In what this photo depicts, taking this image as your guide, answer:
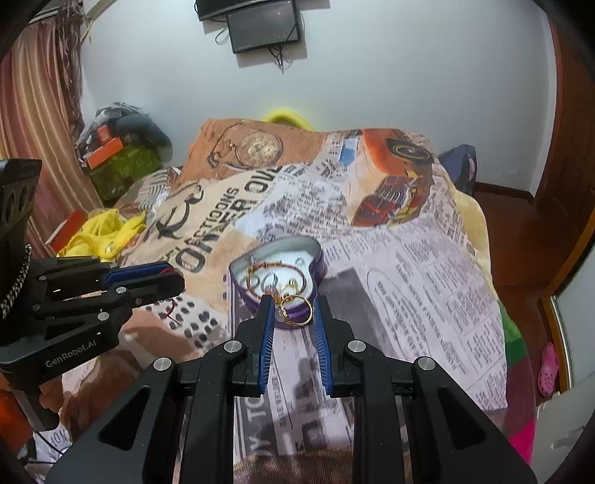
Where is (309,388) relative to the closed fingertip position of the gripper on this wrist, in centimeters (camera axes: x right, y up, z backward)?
(1.4, -7.5, -2.6)

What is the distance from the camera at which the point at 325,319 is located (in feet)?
0.322

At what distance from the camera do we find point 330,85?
1.067m

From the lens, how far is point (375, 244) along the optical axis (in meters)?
0.267

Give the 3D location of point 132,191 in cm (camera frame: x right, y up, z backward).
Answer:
(-84.3, 29.5, -99.5)

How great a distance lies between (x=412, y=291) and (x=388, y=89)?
1.306m

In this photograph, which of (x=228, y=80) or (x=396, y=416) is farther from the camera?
(x=228, y=80)

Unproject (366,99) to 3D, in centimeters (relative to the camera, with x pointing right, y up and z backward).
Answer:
(43.9, 84.5, -108.2)

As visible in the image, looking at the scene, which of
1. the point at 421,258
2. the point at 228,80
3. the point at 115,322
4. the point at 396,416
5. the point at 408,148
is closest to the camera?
the point at 396,416

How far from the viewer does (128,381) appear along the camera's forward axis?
14.2cm

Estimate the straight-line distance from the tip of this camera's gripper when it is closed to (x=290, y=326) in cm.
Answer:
8.2

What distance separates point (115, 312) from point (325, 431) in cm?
15.8

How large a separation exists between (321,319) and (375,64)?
1.396m

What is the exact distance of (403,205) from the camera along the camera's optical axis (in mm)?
347

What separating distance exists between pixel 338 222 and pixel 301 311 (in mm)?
169

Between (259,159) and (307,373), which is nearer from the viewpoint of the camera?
(307,373)

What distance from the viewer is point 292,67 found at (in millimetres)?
1018

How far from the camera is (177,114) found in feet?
4.246

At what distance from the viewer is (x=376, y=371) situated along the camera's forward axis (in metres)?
0.064

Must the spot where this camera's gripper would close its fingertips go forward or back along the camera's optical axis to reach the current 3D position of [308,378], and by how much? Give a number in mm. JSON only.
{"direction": "forward", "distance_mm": 33}

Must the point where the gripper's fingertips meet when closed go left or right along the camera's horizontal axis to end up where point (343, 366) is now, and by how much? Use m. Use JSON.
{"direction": "right", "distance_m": 0.017}

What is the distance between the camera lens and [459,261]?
0.228 metres

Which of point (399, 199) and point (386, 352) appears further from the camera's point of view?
point (399, 199)

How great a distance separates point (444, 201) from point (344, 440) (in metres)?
0.403

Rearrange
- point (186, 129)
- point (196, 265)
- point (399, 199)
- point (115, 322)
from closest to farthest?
point (115, 322) < point (196, 265) < point (399, 199) < point (186, 129)

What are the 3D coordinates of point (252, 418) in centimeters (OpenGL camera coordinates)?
(-3.0, -13.4, -14.1)

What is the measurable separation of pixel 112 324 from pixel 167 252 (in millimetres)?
227
